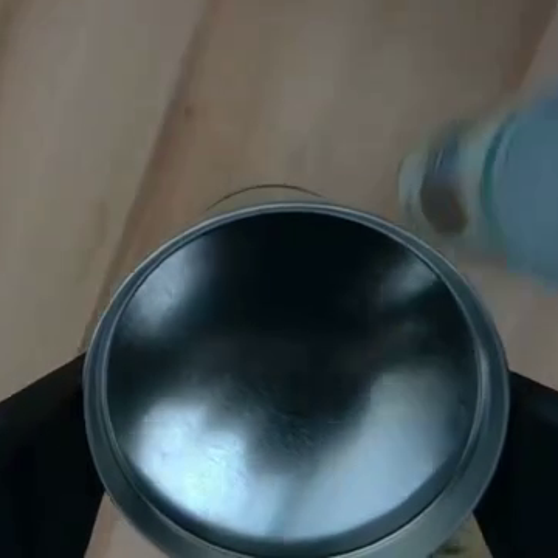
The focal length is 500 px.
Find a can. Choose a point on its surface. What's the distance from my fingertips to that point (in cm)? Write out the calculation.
Where the fingertips would meet: pixel (284, 371), depth ≈ 11.0 cm
Can: pixel (298, 386), depth ≈ 8.4 cm
Forward = object depth - fingertip depth = 8.4 - 11.0 = -2.6 cm
Right of the fingertips ≈ 0.0 cm
Down from the fingertips ≈ -0.2 cm
Distance = sqrt(forward^2 + right^2 + down^2) = sqrt((-2.6)^2 + 0.0^2 + (-0.2)^2) = 2.6 cm
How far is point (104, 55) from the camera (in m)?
0.214
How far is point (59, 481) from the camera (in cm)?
7.3
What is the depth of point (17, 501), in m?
0.062
